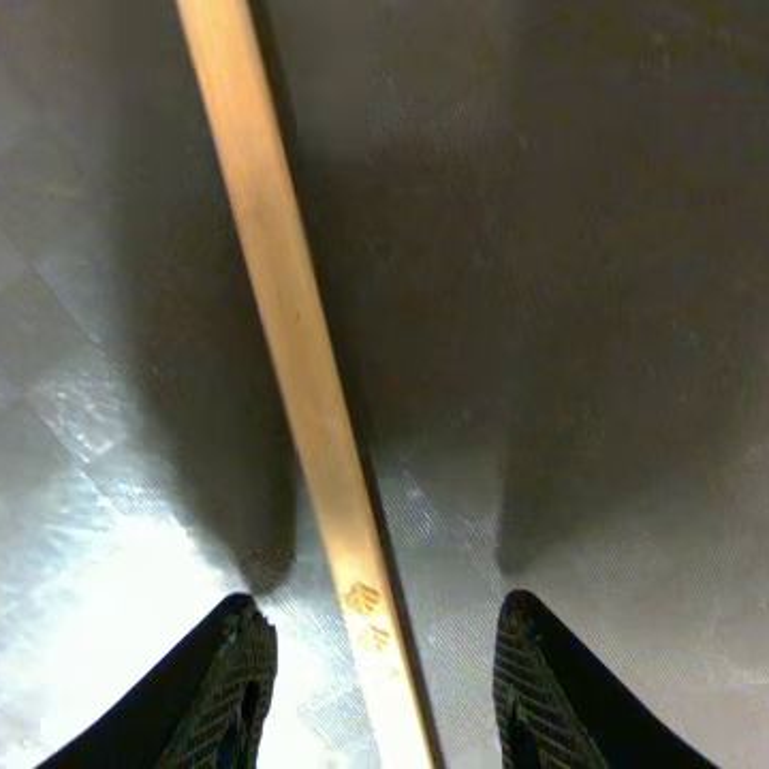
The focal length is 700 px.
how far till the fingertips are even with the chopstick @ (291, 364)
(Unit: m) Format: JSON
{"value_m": 0.012}
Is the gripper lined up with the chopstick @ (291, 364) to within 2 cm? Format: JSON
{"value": false}
